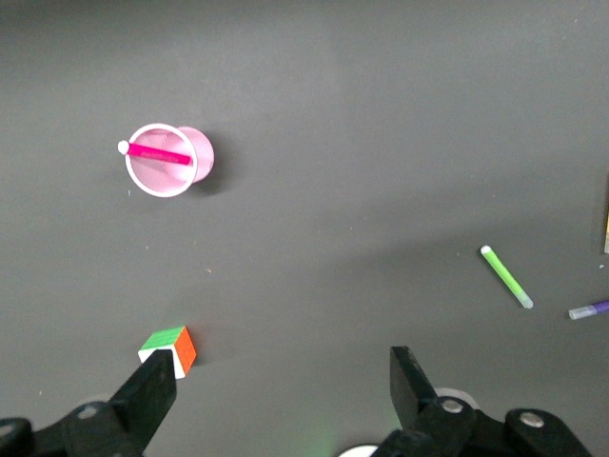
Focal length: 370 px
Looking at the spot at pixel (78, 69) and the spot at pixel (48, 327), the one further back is the spot at pixel (48, 327).
